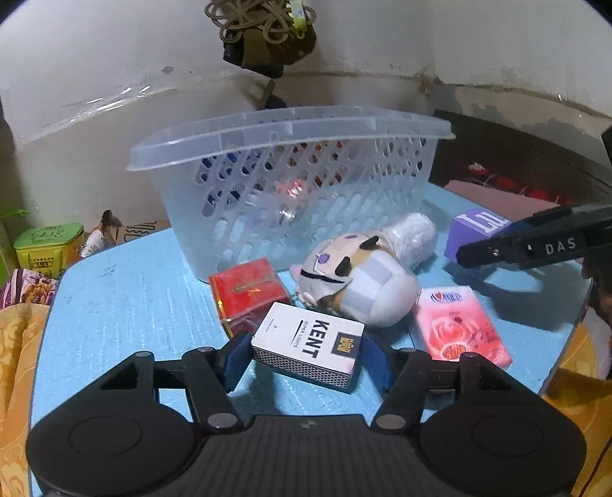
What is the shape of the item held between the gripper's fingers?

It is a rectangular box.

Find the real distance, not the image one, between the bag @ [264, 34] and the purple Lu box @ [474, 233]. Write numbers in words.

Twenty-nine inches

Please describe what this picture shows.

A black gripper holds a small box in front of a light blue table bearing a translucent plastic basket, a plush toy and several small packages, while part of another black device is visible at the right.

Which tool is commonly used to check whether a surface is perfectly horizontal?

A spirit level.

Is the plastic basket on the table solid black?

No, it is translucent.

